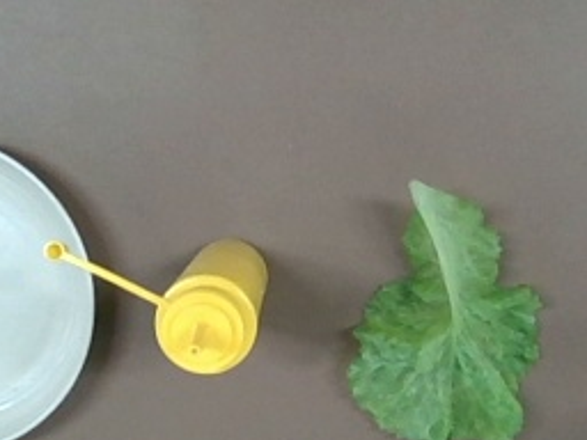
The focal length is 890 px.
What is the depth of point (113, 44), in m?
0.534
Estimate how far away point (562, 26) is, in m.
0.525
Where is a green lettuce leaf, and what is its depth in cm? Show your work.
Position in the image: (445, 335)
Edge pixels: (375, 296), (536, 357)
Span in pixels = sqrt((536 - 375)^2 + (357 - 296)^2) = 172 px
Physical span ≈ 10.6 cm
Distance = focal length * physical span / span in pixels = 890 * 10.6 / 172 = 54.8 cm
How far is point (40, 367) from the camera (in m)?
0.552
